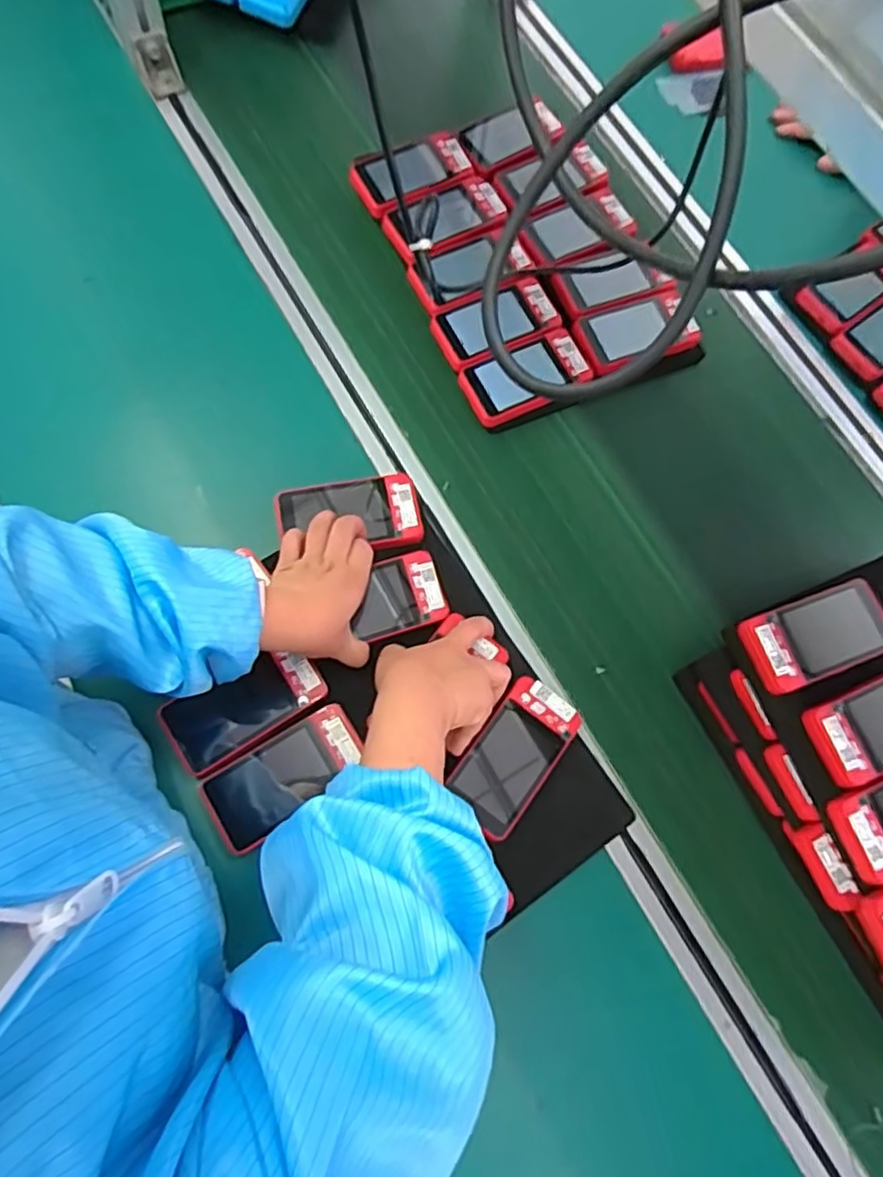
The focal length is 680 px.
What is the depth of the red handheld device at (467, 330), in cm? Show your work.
Edge pixels: (438, 346), (548, 297)
Real size ≈ 12.0 cm
Apparent size = sqrt((548 - 438)^2 + (346 - 297)^2) = 120 px
Distance from the camera = focal length * real size / apparent size = 680 * 12.0 / 120 = 68.0 cm
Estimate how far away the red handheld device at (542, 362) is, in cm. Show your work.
Edge pixels: (469, 407), (585, 358)
Real size ≈ 12.2 cm
Apparent size = sqrt((585 - 469)^2 + (407 - 358)^2) = 126 px
Distance from the camera = focal length * real size / apparent size = 680 * 12.2 / 126 = 65.8 cm
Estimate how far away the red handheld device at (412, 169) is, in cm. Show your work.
Edge pixels: (356, 194), (461, 144)
Real size ≈ 12.3 cm
Apparent size = sqrt((461 - 356)^2 + (194 - 144)^2) = 116 px
Distance from the camera = focal length * real size / apparent size = 680 * 12.3 / 116 = 72.1 cm
